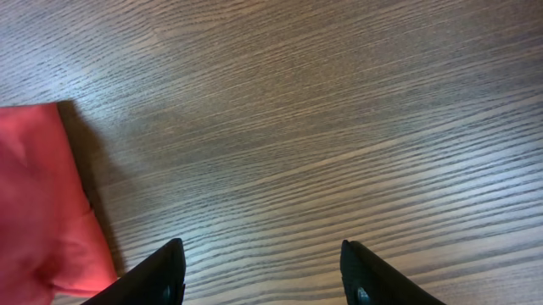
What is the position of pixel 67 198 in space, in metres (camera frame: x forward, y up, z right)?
(0.237, -0.041, -0.175)

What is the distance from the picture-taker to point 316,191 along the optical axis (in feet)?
0.739

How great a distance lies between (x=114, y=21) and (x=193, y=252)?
202 millimetres

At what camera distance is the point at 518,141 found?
198 mm

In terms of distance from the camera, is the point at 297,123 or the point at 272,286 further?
the point at 272,286

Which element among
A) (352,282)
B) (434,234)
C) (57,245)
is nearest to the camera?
(352,282)

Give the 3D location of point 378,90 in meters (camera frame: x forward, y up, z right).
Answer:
(0.195, 0.044, 0.078)

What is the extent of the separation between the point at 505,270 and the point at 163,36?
0.336 m

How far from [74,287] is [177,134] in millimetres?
193

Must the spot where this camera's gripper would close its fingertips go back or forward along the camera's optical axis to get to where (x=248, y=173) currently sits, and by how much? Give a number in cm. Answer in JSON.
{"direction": "forward", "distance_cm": 13.0}

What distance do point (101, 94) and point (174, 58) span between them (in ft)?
0.222

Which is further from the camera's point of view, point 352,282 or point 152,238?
point 152,238

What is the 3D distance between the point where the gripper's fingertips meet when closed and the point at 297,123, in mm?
129

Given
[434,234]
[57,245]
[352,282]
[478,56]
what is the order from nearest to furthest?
1. [352,282]
2. [478,56]
3. [434,234]
4. [57,245]

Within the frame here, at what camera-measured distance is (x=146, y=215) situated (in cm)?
24.7

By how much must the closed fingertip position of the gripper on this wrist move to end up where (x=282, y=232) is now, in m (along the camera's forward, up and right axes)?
(0.146, -0.036, 0.012)

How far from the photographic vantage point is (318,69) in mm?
194

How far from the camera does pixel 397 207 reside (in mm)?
224

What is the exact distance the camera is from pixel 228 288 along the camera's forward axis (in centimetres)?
26.6

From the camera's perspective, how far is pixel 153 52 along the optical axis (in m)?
0.201

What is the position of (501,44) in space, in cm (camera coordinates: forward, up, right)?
(17.9, 7.1, 15.3)

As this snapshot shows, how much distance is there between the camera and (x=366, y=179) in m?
0.218

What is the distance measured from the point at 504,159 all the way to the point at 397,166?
0.253ft

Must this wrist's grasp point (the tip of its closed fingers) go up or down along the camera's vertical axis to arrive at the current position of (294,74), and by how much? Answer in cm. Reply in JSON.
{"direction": "up", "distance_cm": 9.0}

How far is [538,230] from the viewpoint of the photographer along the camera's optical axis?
0.719 ft

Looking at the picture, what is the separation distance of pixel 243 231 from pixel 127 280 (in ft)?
0.606
